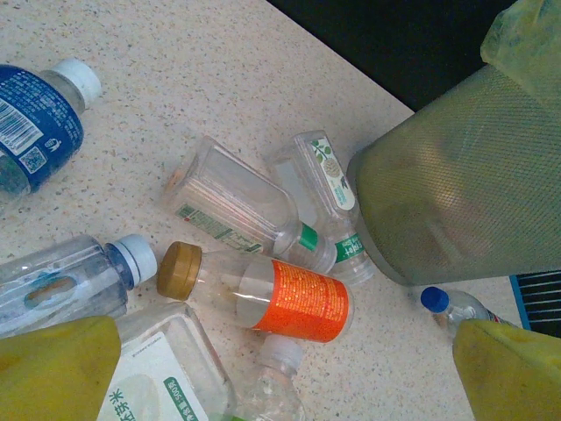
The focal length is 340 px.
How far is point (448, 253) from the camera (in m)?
0.366
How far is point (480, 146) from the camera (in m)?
0.314
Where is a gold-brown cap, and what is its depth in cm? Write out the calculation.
Position in the image: (180, 265)
Opposite edges: (172, 297), (185, 243)
Size in the image = √((185 - 172)² + (297 - 243)²) = 56 px
Physical size ≈ 3.9 cm
Depth = focal length × physical size / size in the image = 340 × 3.9 / 56 = 23.7 cm
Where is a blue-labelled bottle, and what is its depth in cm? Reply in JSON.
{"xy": [79, 278], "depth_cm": 18.4}
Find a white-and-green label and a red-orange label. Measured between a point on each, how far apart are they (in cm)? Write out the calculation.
White-and-green label: pixel (337, 181), depth ≈ 34.1 cm
Red-orange label: pixel (308, 307), depth ≈ 26.3 cm
Gap in the image plane ≈ 10.9 cm
Depth gap = 34.1 - 26.3 = 7.8 cm
Straight-line distance = √(gap in the image plane² + depth gap²) = √(10.9² + 7.8²) = 13.4 cm
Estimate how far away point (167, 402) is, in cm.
18.7
